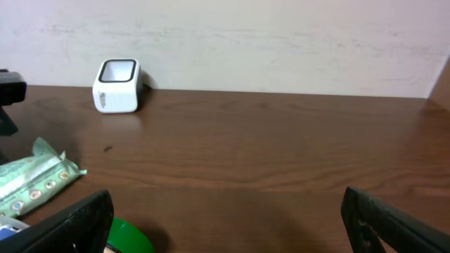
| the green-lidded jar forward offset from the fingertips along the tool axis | 2.4 in |
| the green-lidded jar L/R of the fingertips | left |
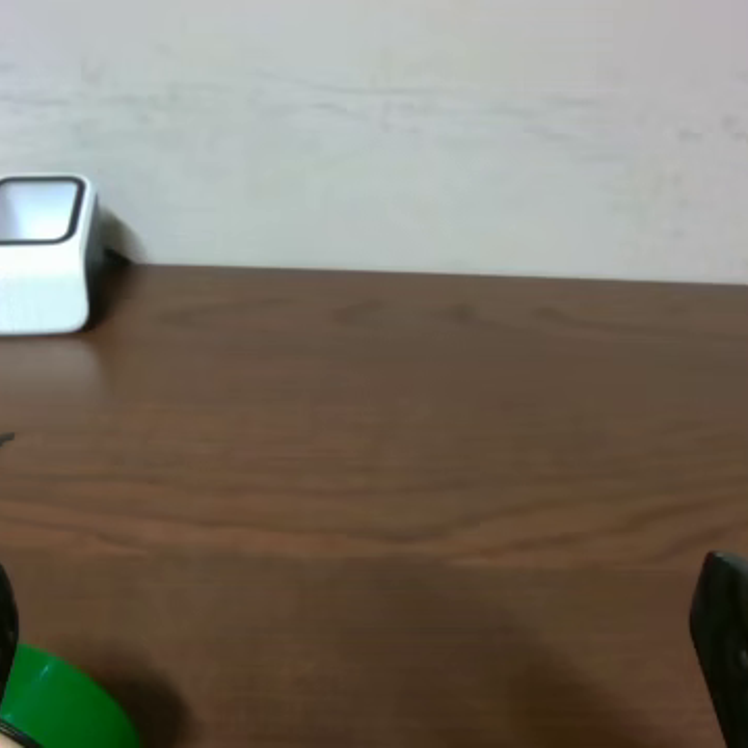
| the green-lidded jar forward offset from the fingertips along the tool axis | 2.4 in |
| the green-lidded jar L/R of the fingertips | left |
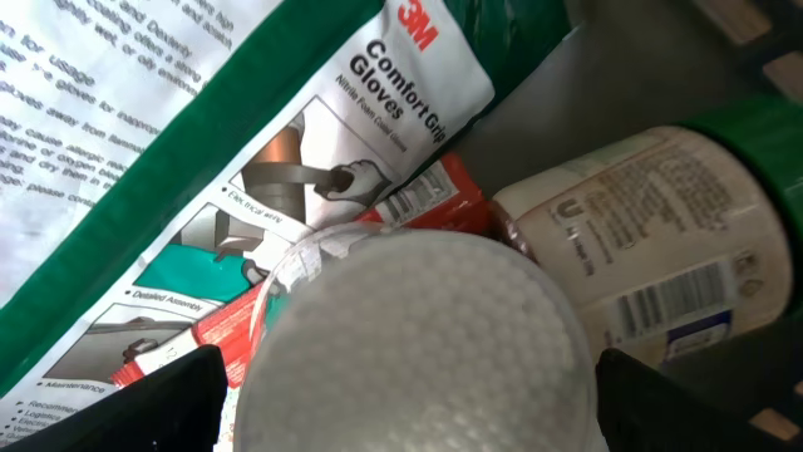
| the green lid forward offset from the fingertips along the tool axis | 1.5 in |
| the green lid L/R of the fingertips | right |
